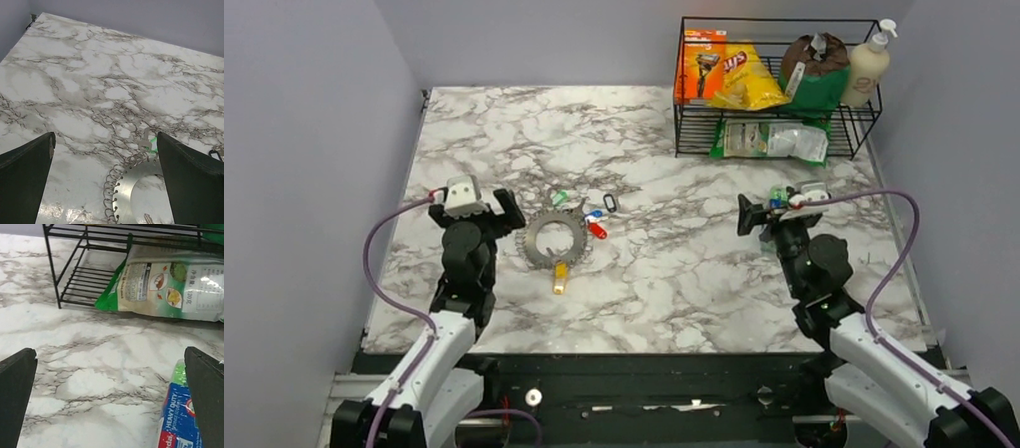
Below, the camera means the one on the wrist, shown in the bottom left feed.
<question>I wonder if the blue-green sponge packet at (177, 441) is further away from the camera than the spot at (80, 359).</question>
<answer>No</answer>
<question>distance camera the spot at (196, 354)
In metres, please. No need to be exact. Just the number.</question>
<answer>0.13</answer>
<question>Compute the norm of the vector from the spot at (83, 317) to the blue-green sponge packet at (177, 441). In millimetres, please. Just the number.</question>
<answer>265</answer>
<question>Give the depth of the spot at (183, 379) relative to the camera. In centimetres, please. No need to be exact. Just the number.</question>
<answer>29</answer>
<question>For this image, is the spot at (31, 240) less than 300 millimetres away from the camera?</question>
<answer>No</answer>
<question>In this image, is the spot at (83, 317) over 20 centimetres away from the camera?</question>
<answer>Yes</answer>
